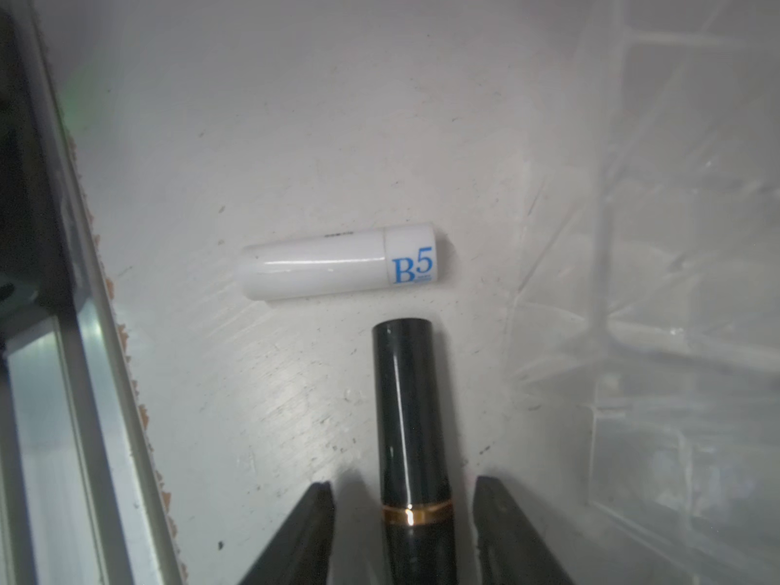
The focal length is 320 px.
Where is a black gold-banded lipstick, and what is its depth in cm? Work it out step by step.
Position in the image: (412, 415)
Edge pixels: (378, 454), (445, 450)
Size in the image = √((445 - 378)² + (454 - 450)²) = 67 px
Actual size ≈ 1.8 cm
Distance = focal length · actual size / size in the image = 320 · 1.8 / 67 = 8.6 cm
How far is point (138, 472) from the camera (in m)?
0.11
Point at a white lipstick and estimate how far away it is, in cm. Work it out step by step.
Position in the image: (335, 263)
Edge pixels: (237, 277), (438, 251)
Size in the image = √((438 - 237)² + (277 - 251)²) = 203 px
Actual size ≈ 6.9 cm
Distance = focal length · actual size / size in the image = 320 · 6.9 / 203 = 10.9 cm
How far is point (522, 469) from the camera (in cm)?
9.6
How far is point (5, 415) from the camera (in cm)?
11.8
